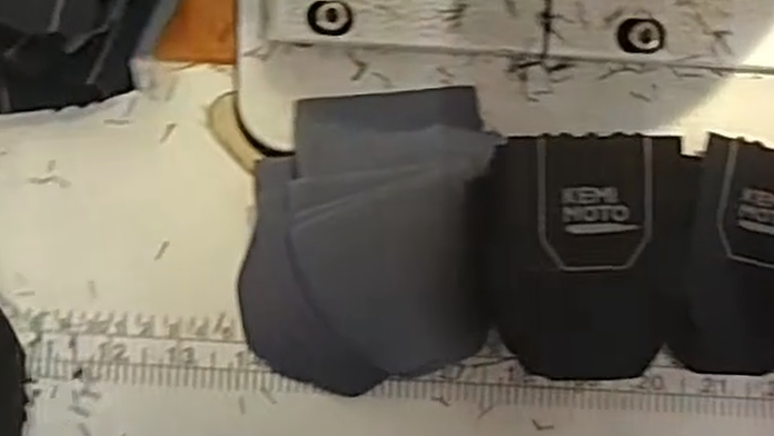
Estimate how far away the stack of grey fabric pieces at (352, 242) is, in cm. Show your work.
Edges: (362, 95), (362, 395)
Physical size ≈ 10.8 cm
Size in the image = 395 - 95 = 300 px
Focal length ≈ 840 px
Depth = focal length · physical size / size in the image = 840 · 10.8 / 300 = 30.2 cm
